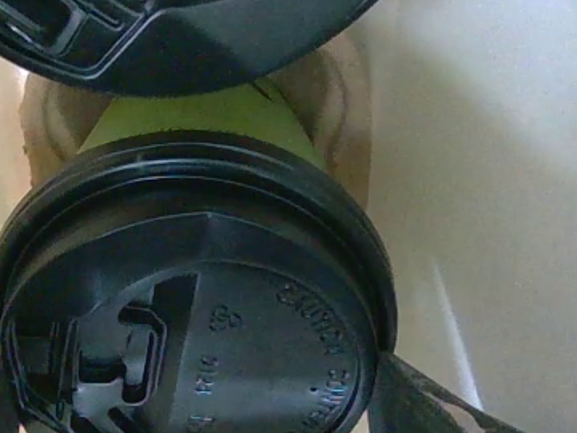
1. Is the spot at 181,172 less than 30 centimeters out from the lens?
Yes
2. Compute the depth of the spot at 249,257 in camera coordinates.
12.3 centimeters
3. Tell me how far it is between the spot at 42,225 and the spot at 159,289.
2.6 centimeters
